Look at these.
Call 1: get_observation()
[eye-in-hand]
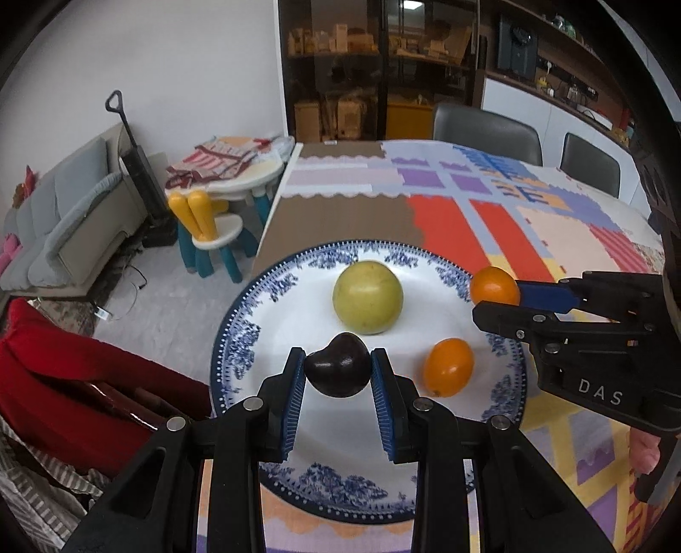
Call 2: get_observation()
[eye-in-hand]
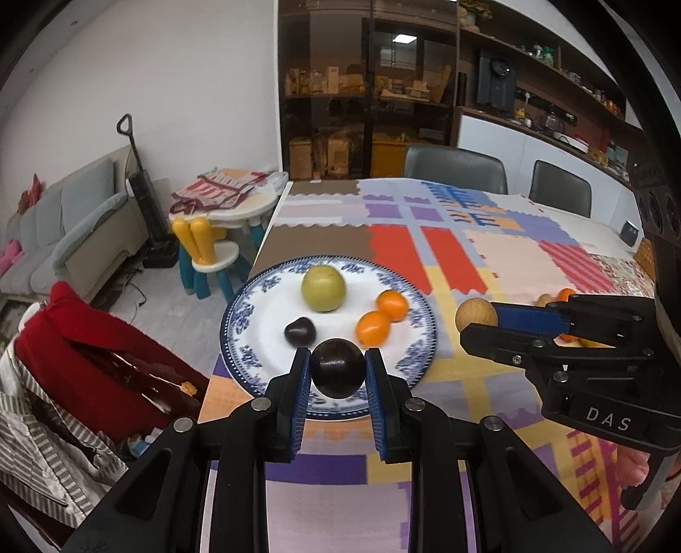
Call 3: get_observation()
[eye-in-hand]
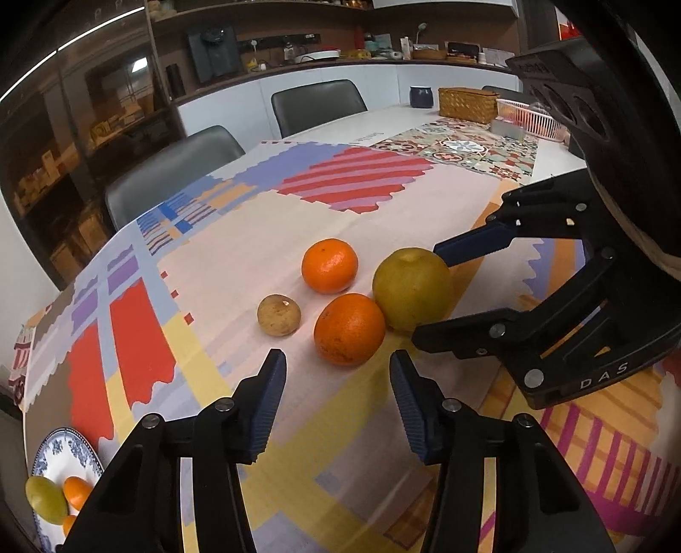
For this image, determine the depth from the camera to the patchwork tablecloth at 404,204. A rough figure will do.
The patchwork tablecloth at 404,204 sits about 26 cm away.
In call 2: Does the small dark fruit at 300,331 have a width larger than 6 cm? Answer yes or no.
no
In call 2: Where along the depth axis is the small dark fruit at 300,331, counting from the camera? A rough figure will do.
Depth: 23 cm.
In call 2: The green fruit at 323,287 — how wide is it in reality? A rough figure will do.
About 5 cm across.
